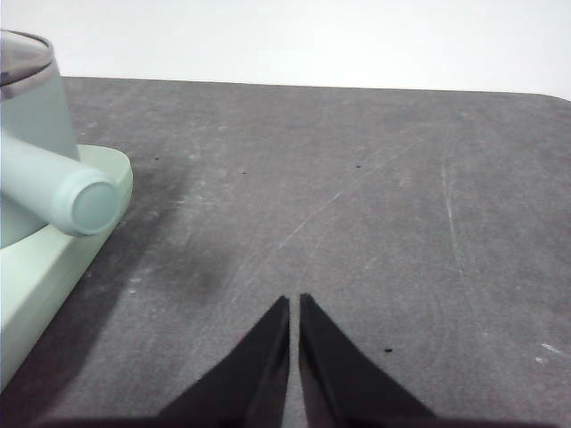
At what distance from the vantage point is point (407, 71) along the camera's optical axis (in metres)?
0.664

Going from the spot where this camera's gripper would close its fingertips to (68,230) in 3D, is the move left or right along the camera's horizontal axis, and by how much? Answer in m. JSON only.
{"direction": "left", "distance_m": 0.096}

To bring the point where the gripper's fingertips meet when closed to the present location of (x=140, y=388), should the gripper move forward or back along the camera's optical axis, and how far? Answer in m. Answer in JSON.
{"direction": "forward", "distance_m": 0.098}

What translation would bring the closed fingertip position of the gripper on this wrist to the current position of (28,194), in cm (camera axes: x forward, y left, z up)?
(5.1, 11.5, 3.7)

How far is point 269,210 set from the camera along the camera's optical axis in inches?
14.50

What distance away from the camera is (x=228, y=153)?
46.1 cm

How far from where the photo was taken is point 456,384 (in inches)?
9.05

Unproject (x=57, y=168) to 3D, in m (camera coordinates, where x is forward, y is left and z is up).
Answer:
(0.174, 0.101, 0.019)

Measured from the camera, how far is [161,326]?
0.257 m

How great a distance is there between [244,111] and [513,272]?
404mm

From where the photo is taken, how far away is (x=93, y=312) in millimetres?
264

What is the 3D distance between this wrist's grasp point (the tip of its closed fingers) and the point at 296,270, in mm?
182

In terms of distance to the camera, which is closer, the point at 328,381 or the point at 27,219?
the point at 328,381

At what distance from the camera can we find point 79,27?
644 millimetres

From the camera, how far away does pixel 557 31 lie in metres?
0.622

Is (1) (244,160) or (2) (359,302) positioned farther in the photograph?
(1) (244,160)

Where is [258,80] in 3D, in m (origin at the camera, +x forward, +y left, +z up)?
(0.681, 0.058, 0.224)

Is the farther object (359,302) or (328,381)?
(359,302)

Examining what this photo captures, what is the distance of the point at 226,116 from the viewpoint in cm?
55.6

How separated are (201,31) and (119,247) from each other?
0.453 meters

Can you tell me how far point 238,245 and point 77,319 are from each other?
0.123 meters

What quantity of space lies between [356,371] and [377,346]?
183 millimetres

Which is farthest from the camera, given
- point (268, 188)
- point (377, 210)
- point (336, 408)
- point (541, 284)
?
point (268, 188)

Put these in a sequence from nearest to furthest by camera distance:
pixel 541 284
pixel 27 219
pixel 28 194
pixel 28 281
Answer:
pixel 28 194 → pixel 28 281 → pixel 27 219 → pixel 541 284

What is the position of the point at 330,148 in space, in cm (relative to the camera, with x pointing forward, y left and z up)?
(48.2, -4.5, 7.7)

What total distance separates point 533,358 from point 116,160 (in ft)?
1.068

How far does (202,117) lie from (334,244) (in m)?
0.311
